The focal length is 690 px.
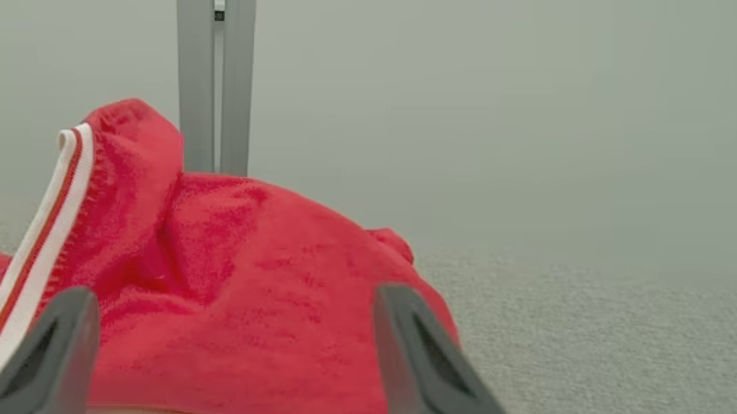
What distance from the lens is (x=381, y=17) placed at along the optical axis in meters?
0.690

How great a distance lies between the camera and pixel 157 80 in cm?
71.7

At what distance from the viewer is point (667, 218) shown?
76.5cm

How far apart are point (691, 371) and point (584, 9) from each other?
420mm

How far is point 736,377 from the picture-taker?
0.352m

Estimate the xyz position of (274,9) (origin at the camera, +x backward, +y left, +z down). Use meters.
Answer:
(-0.688, 0.093, -0.194)

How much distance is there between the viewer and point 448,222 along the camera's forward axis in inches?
30.54

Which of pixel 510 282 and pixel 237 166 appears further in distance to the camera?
pixel 237 166

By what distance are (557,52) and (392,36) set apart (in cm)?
14.9

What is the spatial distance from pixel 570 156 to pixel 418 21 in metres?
0.202

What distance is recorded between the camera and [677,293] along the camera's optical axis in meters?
0.427

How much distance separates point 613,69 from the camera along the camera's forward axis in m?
0.705

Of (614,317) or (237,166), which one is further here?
(237,166)

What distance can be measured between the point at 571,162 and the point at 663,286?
12.82 inches

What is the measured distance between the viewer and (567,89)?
714mm

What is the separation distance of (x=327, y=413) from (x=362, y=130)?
52.7 cm

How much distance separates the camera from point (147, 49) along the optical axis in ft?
2.307

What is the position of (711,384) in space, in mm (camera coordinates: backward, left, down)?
(-342, -150, 80)

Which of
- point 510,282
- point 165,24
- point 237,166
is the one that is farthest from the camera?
point 237,166

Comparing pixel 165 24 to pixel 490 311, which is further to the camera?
pixel 165 24

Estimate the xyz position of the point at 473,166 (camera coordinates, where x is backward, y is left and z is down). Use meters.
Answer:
(-0.749, -0.103, -0.039)

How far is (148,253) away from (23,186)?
60.6cm

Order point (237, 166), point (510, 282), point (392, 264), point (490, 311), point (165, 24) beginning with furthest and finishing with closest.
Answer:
point (237, 166), point (165, 24), point (510, 282), point (490, 311), point (392, 264)
